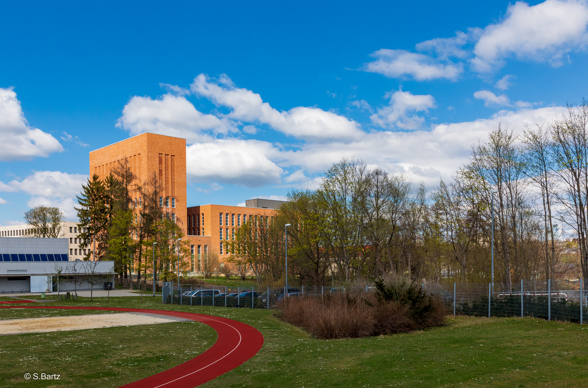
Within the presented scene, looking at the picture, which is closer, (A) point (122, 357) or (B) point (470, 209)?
(A) point (122, 357)

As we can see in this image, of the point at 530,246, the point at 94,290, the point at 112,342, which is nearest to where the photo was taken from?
the point at 112,342

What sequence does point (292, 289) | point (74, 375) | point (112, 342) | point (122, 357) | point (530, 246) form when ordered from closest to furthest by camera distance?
1. point (74, 375)
2. point (122, 357)
3. point (112, 342)
4. point (292, 289)
5. point (530, 246)

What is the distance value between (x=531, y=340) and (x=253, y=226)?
4913 cm

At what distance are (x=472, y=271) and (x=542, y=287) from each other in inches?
771

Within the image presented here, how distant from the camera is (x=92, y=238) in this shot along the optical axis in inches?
3071

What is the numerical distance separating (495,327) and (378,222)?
25489mm

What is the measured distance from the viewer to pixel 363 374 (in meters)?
13.3

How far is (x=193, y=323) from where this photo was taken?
89.4 feet

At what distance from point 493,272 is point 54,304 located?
4153 centimetres

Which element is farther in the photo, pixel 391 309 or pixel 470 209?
pixel 470 209

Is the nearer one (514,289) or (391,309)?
(391,309)

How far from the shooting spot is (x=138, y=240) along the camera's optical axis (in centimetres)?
7231

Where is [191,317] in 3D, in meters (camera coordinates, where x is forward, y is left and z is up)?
(31.16, 7.18, -8.64)

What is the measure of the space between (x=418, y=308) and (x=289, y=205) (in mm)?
33668

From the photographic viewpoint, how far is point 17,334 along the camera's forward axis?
2206 cm

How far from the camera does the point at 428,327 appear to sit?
76.9 ft

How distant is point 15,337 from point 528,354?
21796 millimetres

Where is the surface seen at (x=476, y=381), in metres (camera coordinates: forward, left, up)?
(11.54, -4.71, -4.85)

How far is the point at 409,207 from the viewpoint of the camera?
50.7 m

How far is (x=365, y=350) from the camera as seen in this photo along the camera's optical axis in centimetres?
1723

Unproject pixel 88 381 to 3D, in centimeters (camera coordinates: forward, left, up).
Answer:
(1336, 615, -561)

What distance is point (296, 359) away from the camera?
16.2m
